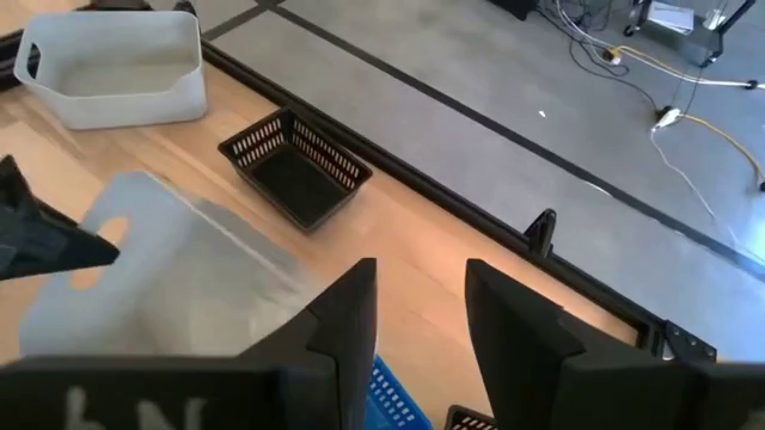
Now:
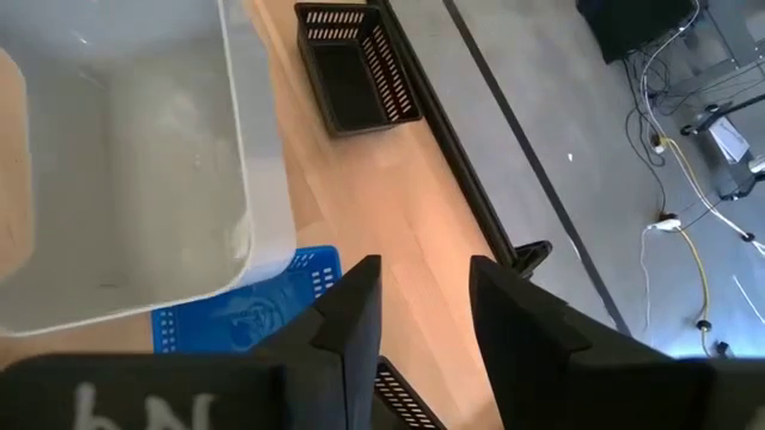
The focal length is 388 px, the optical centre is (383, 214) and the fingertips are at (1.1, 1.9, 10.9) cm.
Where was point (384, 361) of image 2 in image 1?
[461, 409]
